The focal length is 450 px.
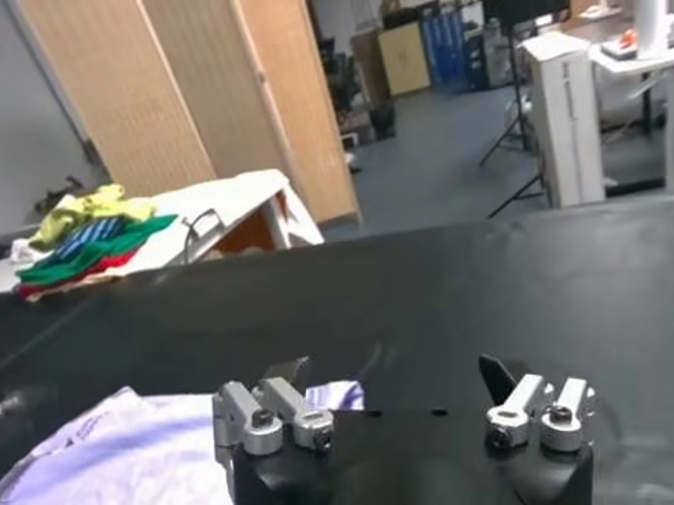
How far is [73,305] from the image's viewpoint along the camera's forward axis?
2.668ft

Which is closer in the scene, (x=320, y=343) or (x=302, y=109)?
(x=320, y=343)

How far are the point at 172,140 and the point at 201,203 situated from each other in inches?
56.80

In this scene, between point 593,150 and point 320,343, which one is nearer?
point 320,343

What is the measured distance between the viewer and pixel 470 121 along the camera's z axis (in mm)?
4529

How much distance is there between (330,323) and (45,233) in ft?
2.493

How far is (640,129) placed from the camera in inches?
111.44

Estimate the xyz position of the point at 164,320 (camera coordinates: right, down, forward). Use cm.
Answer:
(-23.4, 9.3, 63.4)

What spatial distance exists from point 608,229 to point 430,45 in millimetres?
7552

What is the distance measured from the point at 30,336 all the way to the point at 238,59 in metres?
1.785

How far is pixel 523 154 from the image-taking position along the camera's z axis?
3171 mm

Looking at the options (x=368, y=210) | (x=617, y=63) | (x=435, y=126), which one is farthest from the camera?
(x=435, y=126)

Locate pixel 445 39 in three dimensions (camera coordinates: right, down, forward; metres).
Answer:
(1.729, -3.394, 7.104)

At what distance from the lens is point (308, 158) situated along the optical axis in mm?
2731

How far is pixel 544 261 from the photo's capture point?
0.450 m

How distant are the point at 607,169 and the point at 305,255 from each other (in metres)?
2.486

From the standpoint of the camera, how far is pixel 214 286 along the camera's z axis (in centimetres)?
67.7

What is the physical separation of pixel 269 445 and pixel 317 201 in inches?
108.57

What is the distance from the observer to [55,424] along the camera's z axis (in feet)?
1.609

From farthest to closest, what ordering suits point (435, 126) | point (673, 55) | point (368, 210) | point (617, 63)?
1. point (435, 126)
2. point (368, 210)
3. point (617, 63)
4. point (673, 55)

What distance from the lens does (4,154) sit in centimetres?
370.2

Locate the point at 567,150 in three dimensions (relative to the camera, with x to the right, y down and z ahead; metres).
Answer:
(0.600, -0.266, 1.132)

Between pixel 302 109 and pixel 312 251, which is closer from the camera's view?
pixel 312 251
